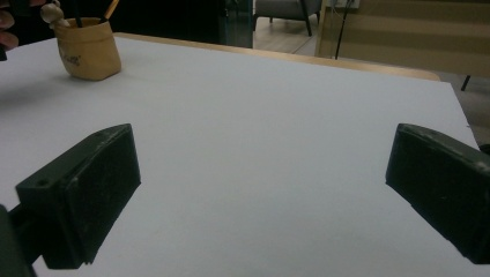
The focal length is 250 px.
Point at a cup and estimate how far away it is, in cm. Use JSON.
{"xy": [87, 51], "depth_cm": 35.8}
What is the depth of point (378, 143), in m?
0.242
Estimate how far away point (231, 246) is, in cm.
16.1
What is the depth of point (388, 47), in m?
1.360
